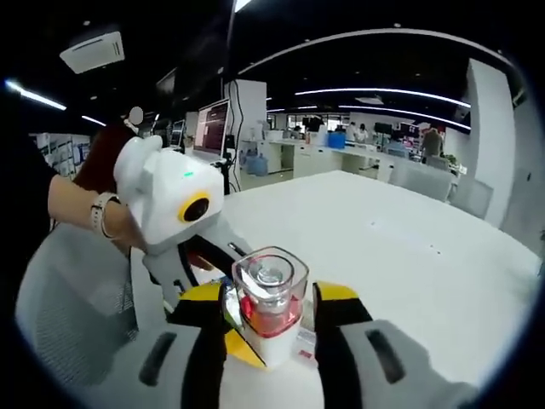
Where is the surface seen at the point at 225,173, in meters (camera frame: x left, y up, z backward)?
(0.218, 0.148, -0.831)

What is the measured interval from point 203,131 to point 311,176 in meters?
0.603

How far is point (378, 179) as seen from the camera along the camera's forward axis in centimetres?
203.9

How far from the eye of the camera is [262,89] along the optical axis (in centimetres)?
443.4

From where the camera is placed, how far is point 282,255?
4.23 inches

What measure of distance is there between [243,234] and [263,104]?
5.081 metres

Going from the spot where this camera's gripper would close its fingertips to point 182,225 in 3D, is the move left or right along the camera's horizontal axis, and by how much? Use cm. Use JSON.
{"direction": "left", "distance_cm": 7.5}

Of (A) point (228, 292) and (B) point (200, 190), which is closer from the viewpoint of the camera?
(B) point (200, 190)

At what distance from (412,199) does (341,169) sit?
235.3 cm

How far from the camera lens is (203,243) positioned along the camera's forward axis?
0.154 meters

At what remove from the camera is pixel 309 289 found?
27.0cm

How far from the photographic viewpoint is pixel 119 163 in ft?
0.286

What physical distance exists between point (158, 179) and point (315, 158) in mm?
2955

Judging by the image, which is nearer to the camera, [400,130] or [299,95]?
[400,130]

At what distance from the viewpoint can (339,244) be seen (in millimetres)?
380

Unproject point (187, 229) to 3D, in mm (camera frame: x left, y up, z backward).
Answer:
(63, -19, -126)

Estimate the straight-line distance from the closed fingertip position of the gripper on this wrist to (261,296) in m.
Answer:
0.041

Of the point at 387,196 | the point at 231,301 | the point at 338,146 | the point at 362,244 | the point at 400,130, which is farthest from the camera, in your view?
the point at 400,130

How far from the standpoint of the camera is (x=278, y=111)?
17.527ft

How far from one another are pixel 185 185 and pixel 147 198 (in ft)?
0.093

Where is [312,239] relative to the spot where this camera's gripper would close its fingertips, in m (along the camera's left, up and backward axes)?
(-0.087, -0.028, -0.279)

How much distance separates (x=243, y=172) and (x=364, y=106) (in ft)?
14.169

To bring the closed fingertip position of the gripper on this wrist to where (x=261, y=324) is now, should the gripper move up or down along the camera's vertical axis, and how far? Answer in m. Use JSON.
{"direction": "down", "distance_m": 0.022}

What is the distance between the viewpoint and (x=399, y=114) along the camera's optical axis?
3.828 meters

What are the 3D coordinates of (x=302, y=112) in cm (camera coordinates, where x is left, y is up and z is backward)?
(-104.7, 301.6, -530.6)

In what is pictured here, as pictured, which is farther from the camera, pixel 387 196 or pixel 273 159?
pixel 273 159

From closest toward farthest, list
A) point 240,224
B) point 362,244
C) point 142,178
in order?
point 142,178 → point 362,244 → point 240,224
